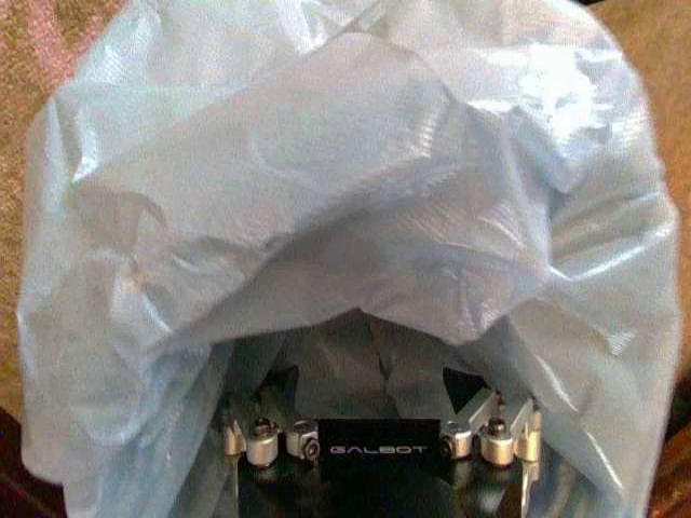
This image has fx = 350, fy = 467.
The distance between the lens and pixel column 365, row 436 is 11.3cm.
